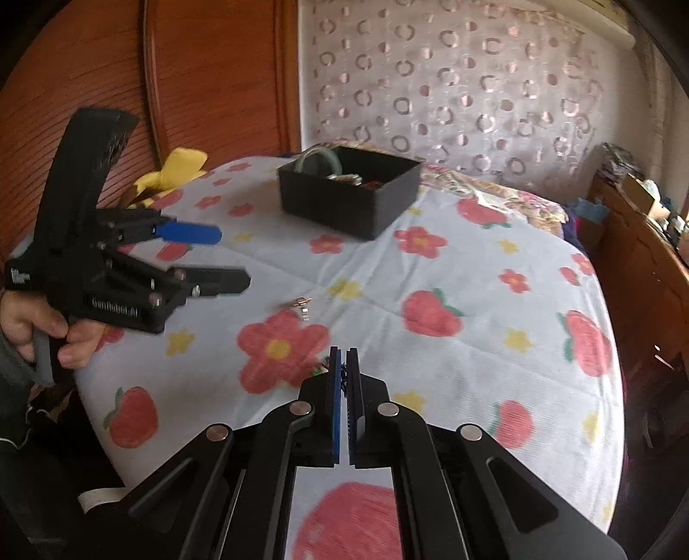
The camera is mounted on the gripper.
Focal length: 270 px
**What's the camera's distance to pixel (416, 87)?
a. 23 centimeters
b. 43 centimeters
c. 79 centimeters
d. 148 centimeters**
d.

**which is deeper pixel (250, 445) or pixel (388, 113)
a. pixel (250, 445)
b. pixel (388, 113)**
b.

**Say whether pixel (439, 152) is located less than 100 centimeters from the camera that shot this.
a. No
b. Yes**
a.

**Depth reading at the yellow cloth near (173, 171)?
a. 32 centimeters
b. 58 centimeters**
b.

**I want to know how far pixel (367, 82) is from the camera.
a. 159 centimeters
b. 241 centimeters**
a.

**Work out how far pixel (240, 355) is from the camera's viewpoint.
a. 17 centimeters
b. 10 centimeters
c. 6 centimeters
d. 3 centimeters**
a.

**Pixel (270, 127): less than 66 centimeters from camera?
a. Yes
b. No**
b.

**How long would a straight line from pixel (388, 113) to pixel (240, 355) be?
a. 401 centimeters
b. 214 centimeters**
b.

